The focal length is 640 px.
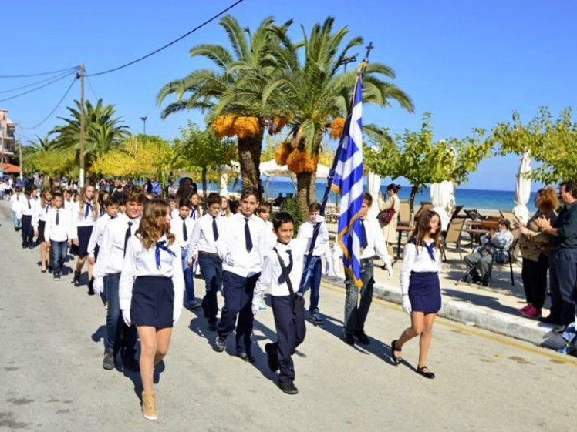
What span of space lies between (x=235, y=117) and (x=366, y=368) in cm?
1591

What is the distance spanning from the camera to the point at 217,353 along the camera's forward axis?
693cm

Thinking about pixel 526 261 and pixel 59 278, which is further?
pixel 59 278

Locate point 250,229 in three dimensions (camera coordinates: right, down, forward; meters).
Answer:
(-0.41, 0.14, 6.88)

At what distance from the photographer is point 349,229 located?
6.65 meters

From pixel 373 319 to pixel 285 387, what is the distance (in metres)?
3.50

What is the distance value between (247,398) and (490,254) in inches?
279

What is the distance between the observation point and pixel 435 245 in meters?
6.28

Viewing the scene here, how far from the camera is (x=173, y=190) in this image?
4004 centimetres

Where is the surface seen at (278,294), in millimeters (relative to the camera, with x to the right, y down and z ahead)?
(-93, 708, 5743)

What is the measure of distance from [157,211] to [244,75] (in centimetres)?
1649

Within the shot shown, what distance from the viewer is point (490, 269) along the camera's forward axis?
11.2 metres

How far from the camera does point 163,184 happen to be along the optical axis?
4028cm

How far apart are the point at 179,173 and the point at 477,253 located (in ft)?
125

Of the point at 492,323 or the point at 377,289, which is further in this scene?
the point at 377,289

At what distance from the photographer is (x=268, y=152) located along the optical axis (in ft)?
118

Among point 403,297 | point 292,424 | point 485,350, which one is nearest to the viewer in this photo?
point 292,424

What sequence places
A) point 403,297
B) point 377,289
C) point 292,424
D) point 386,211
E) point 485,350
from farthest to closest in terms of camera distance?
point 386,211 > point 377,289 > point 485,350 > point 403,297 > point 292,424

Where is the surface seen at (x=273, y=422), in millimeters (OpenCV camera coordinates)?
(-115, 1589, 4903)

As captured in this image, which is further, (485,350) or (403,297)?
(485,350)

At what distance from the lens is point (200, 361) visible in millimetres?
6599

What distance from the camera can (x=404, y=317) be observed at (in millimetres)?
9086

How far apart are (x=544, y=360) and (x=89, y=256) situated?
18.2 feet
